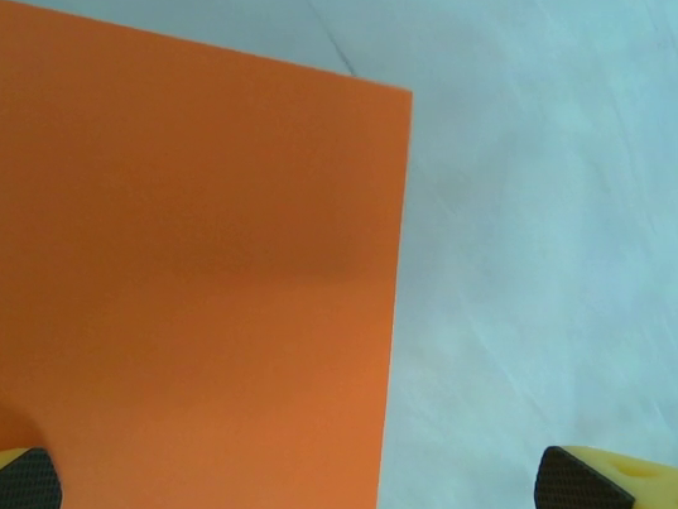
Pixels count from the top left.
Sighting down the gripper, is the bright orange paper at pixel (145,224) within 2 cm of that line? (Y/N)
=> N
